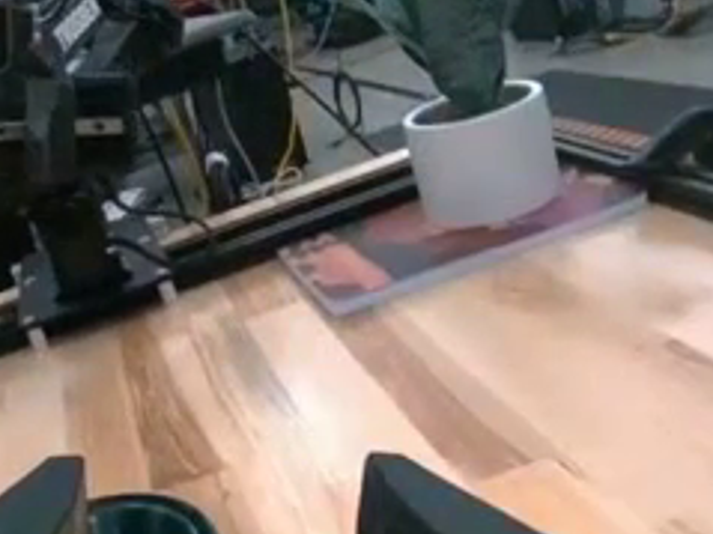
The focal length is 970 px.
Question: Quick one: depth of the surface at column 302, row 207 (mm)? Reply in plain English.
Answer: Approximately 819 millimeters.

Question: how far away is the surface at column 371, row 261 from the camera in this shot
Report lengths in mm. Reply in plain English.
Answer: Somewhere near 693 millimeters.

Question: depth from camera for the surface at column 508, row 308
Report lengths in mm. Reply in plain English.
Answer: It's roughly 583 millimeters from the lens.

